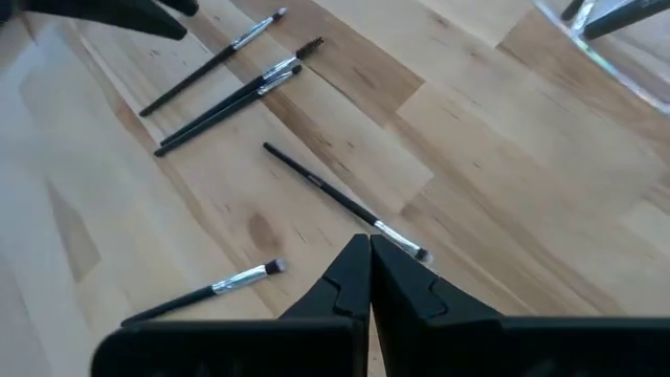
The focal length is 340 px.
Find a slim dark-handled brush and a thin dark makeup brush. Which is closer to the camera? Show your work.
Slim dark-handled brush: pixel (373, 219), depth ~ 21.4 cm
Thin dark makeup brush: pixel (222, 57), depth ~ 28.6 cm
Depths: 21.4 < 28.6
Closer: slim dark-handled brush
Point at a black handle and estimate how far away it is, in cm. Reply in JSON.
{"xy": [203, 293], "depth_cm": 23.4}
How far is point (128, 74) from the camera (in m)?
0.317
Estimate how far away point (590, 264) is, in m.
0.176
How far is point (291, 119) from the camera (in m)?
0.252
